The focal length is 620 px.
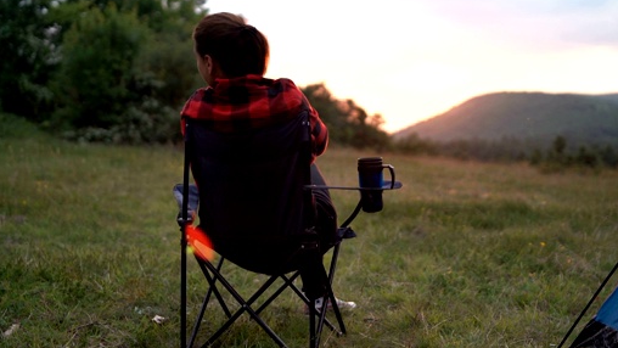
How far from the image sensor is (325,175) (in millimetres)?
10043

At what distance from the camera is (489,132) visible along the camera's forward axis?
26625 mm

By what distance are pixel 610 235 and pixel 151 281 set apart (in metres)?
4.22

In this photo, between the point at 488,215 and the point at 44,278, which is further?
the point at 488,215

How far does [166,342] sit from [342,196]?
5076 millimetres

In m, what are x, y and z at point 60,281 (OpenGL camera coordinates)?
(-1.54, -0.67, -3.84)

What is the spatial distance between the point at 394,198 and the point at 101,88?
8.74 meters

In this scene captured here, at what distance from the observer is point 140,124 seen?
13498 millimetres

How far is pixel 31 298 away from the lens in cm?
356

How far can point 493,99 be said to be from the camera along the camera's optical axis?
30.6m

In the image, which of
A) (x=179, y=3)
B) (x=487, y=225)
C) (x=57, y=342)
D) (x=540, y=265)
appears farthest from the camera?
(x=179, y=3)

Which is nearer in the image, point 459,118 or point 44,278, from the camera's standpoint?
point 44,278

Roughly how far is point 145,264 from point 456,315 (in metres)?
2.19

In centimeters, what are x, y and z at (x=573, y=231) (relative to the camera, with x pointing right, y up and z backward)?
(257, -56, -605)

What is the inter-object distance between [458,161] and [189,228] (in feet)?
48.6

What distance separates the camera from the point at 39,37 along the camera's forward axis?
1724 cm

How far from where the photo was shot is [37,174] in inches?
317

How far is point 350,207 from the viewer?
7.07 m

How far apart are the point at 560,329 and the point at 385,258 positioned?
65.5 inches

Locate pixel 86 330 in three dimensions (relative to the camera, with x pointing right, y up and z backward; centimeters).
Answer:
(-114, -80, -319)

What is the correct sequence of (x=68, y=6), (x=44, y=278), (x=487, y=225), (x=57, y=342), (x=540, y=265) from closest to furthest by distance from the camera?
1. (x=57, y=342)
2. (x=44, y=278)
3. (x=540, y=265)
4. (x=487, y=225)
5. (x=68, y=6)

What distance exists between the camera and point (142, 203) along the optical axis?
6.94 m

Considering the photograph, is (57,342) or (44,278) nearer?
(57,342)
